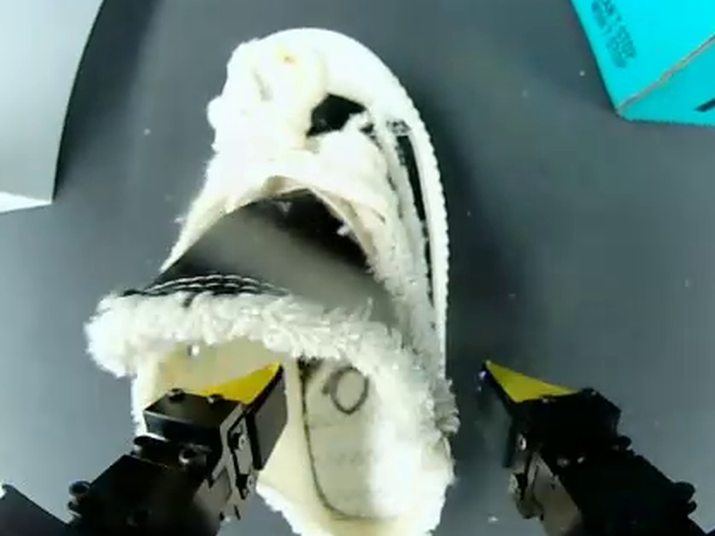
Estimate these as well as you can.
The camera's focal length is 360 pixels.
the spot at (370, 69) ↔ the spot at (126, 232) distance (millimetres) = 177
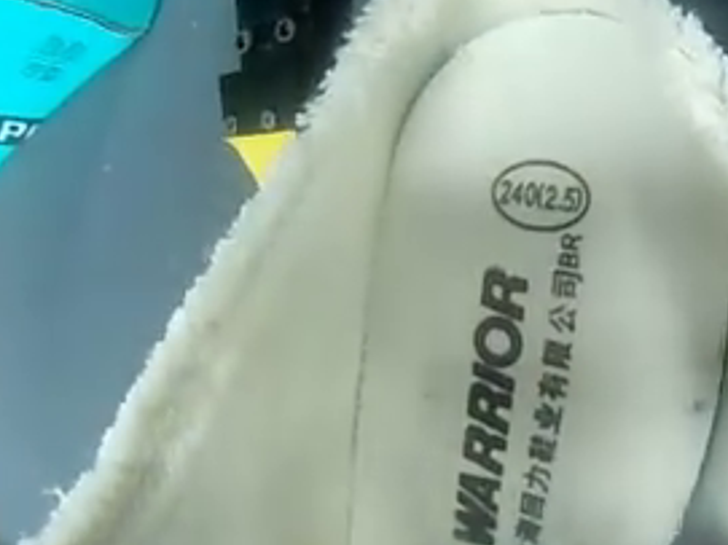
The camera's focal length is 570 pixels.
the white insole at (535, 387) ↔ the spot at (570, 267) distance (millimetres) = 21
